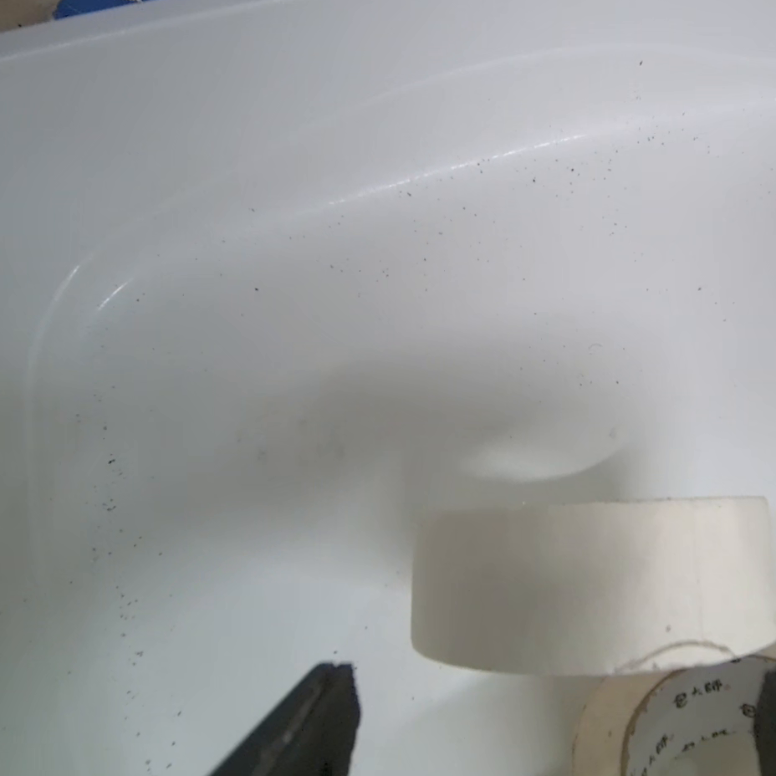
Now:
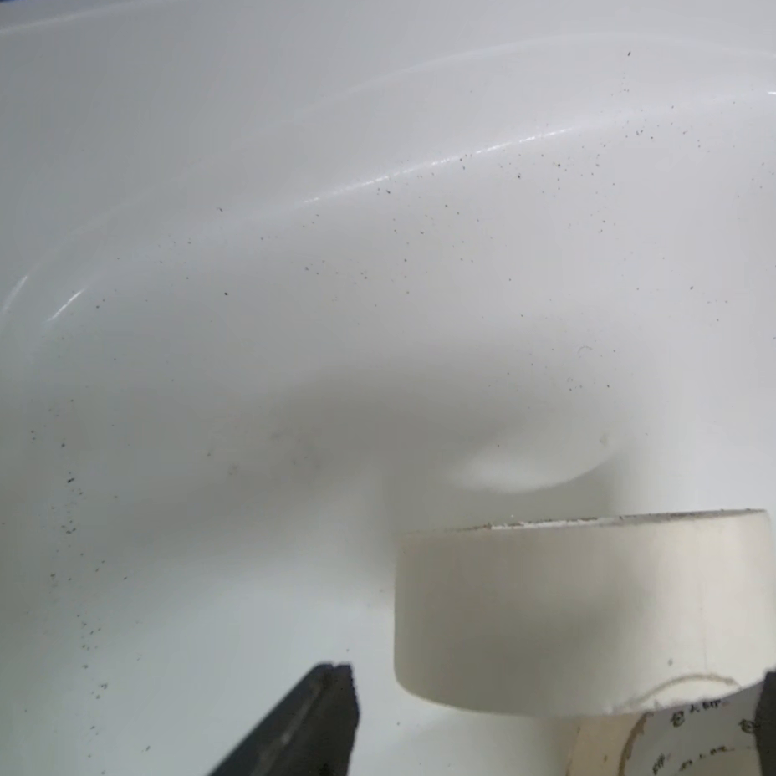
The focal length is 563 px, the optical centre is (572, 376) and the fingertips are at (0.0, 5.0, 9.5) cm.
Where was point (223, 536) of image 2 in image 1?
[251, 516]
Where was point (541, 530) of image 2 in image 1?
[549, 508]
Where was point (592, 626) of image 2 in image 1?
[595, 594]
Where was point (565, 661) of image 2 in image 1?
[570, 624]
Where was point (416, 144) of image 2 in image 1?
[435, 149]
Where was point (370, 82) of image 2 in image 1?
[391, 91]
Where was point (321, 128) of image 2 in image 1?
[345, 134]
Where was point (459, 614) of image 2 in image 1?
[472, 583]
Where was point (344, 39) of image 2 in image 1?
[367, 52]
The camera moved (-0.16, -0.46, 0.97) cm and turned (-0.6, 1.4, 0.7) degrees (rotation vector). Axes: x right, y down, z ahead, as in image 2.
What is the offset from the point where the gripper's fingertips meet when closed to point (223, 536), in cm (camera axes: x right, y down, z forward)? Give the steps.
Same point in image 1: (251, 516)
Lens distortion: small
Corrected for the turn = (251, 516) rotated by (0.6, -1.4, -0.7) degrees = (235, 516)
Disparity in y = 516 - 536 = -20 px
Pixels from centre = 516 - 376 = 140 px
Depth = (focal length × move down - pixels from centre × move ahead) / disparity = (563 × (-0.46) - 140 × 0.97) / (-20) = (-258.98 - 135.8) / (-20) = -394.78 / (-20) = 19.7 cm
Right of the camera ≈ -12.2 cm
Down from the camera ≈ 5.3 cm
From the fingertips = (right, down, depth) - fingertips = (-12.2, 5.3, 19.7) - (0.0, 5.0, 9.5) = (-12.2, 0.3, 10.2) cm
Between the fingers? no
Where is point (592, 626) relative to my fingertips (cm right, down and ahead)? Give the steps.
Same point in image 1: (595, 594)
Lens distortion: small
Corrected for the turn = (595, 594) rotated by (0.6, -1.4, -0.7) degrees = (584, 587)
Disparity in y = 587 - 626 = -39 px
Pixels from centre = 587 - 376 = 211 px
Depth = (focal length × move down - pixels from centre × move ahead) / disparity = (563 × (-0.46) - 211 × 0.97) / (-39) = (-258.98 - 204.67) / (-39) = -463.65 / (-39) = 11.9 cm
Right of the camera ≈ 0.4 cm
Down from the camera ≈ 5.0 cm
From the fingertips = (right, down, depth) - fingertips = (0.4, 5.0, 11.9) - (0.0, 5.0, 9.5) = (0.4, 0.0, 2.4) cm
Between the fingers? no
